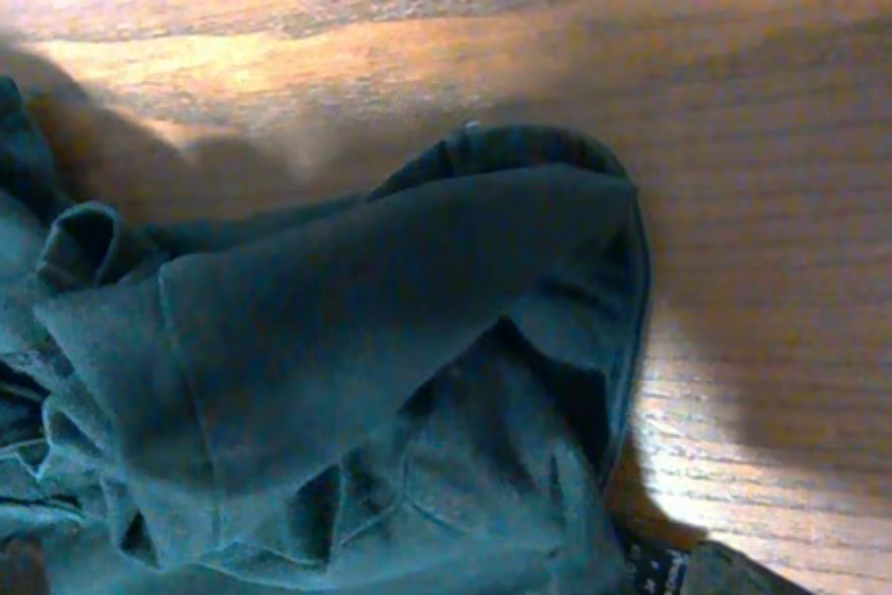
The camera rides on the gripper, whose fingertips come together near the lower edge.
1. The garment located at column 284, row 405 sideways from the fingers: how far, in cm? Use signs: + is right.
-1.4
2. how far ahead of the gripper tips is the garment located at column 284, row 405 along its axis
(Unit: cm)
2.6
